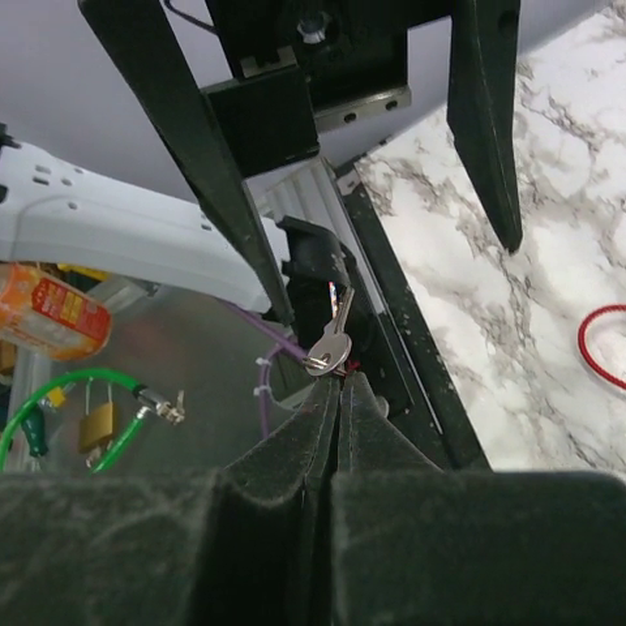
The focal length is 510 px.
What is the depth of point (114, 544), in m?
0.031
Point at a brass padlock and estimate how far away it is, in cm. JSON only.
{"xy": [99, 423], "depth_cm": 62.6}
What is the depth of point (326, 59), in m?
0.206
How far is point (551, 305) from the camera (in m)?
0.451
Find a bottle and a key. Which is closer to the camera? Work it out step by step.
Bottle: pixel (21, 305), depth ≈ 61.2 cm
Key: pixel (329, 352), depth ≈ 14.3 cm
Depths: 14.3 < 61.2
Closer to the camera: key
